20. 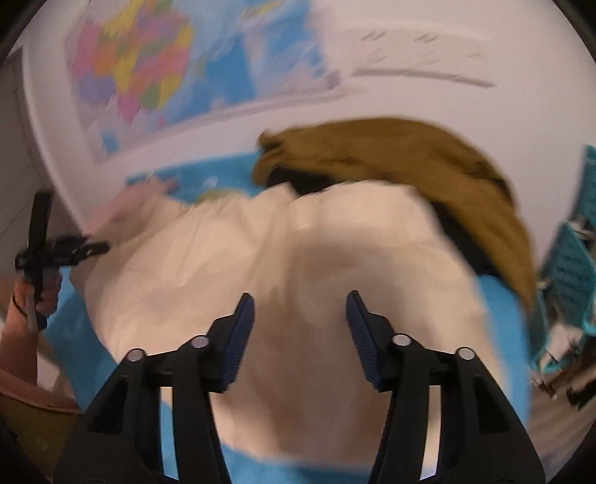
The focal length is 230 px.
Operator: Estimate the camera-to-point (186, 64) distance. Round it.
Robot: 0.32 meters
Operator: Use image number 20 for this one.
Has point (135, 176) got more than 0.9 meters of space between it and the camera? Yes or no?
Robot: No
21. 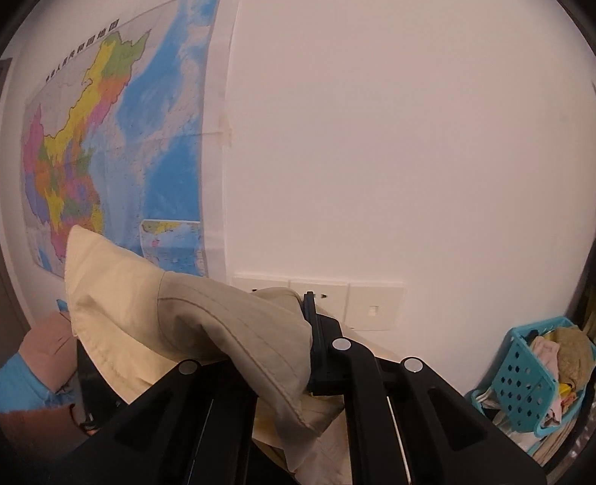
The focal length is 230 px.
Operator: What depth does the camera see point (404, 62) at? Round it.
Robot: 0.20 meters
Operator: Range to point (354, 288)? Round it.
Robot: 0.30 meters
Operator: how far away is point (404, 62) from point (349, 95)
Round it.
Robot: 0.09 meters
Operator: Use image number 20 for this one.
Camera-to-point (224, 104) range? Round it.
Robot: 0.37 meters
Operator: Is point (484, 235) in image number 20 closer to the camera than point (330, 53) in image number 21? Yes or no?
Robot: Yes
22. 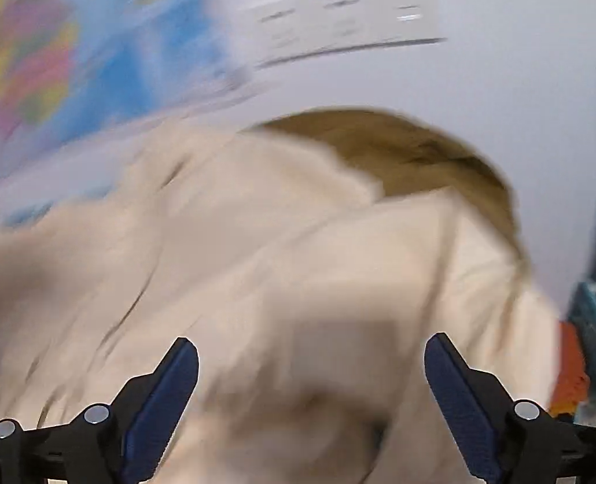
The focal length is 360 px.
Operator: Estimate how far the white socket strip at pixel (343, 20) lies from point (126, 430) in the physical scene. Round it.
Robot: 0.45 meters
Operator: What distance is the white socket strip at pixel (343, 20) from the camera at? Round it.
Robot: 0.37 meters
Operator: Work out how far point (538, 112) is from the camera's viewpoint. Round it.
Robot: 0.41 meters
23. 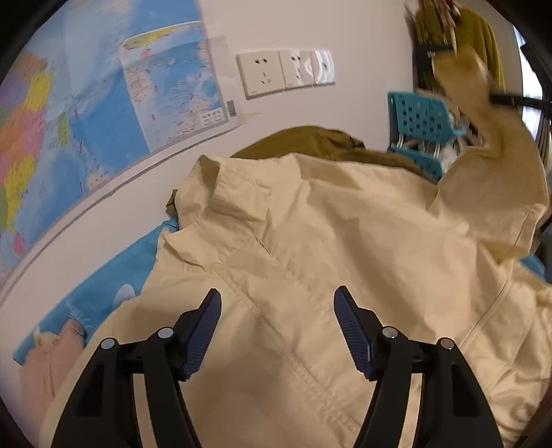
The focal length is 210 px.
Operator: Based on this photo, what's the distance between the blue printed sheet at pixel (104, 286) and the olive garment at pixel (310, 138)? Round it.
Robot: 0.42 meters
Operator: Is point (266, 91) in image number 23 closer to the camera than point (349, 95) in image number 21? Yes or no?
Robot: No
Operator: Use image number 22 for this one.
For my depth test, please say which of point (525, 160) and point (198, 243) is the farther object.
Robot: Point (525, 160)
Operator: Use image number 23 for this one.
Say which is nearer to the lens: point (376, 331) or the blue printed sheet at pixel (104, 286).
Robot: Point (376, 331)
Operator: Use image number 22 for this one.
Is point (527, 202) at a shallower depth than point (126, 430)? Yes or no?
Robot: No
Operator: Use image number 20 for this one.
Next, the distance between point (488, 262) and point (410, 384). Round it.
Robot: 0.20 meters
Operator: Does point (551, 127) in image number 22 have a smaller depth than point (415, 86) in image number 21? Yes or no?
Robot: No
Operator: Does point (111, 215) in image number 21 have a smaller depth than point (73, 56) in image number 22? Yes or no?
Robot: Yes
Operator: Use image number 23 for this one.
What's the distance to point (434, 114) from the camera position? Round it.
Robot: 0.48 meters
